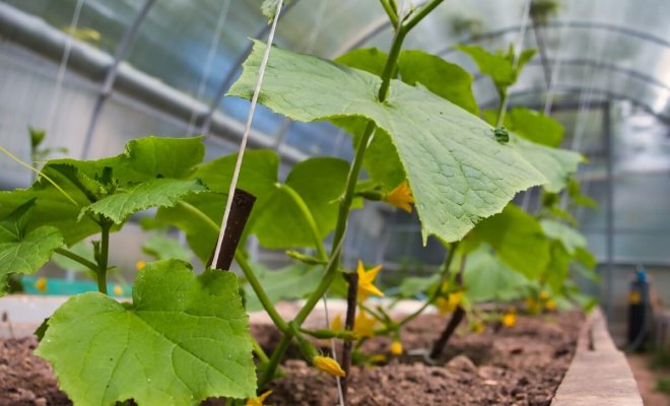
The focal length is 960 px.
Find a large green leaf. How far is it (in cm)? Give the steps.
Location: (413, 127)
Endpoints: (252, 54), (514, 194)
Size in pixels = sqrt((514 - 252)**2 + (194 - 54)**2) = 297 px
True size ~ 19.8 cm
Depth = focal length * true size / size in pixels = 960 * 19.8 / 297 = 64.0 cm
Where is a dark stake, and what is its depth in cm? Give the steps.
Location: (233, 228)
Endpoints: (219, 268), (247, 192)
Size in pixels = sqrt((247 - 219)**2 + (268 - 192)**2) = 81 px
True size ~ 5.5 cm
Depth = focal length * true size / size in pixels = 960 * 5.5 / 81 = 65.2 cm
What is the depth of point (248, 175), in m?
0.812
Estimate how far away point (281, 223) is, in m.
0.920
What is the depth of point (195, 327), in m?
0.579
